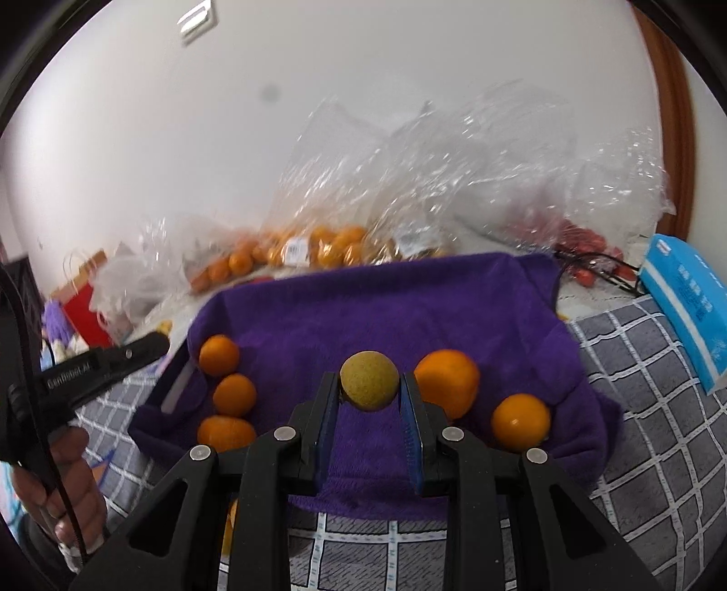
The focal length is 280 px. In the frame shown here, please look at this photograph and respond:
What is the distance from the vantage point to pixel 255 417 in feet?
0.63

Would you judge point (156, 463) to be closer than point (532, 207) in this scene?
Yes

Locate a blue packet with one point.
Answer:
[690,290]

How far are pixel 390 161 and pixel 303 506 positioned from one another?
360 mm

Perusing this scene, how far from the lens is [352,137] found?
0.30 metres

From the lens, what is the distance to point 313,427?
8.1 centimetres

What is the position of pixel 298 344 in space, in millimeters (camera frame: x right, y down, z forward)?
(-65, 32, 250)

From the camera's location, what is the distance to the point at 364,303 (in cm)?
27.6

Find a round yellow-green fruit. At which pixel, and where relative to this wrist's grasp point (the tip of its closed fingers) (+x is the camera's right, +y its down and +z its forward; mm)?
[370, 381], offset (-1, -8, -21)

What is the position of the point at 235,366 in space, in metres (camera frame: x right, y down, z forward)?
(-0.121, 0.051, 0.230)

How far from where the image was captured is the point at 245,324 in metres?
0.29

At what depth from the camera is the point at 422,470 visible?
0.07 m

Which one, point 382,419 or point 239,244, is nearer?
point 382,419

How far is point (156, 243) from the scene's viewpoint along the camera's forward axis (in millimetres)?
291

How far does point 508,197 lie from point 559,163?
6.5cm

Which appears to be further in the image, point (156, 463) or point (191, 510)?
point (156, 463)

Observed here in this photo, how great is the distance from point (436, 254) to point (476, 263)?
0.187ft

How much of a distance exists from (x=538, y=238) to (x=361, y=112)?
289 millimetres

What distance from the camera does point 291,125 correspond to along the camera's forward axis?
13.73 inches
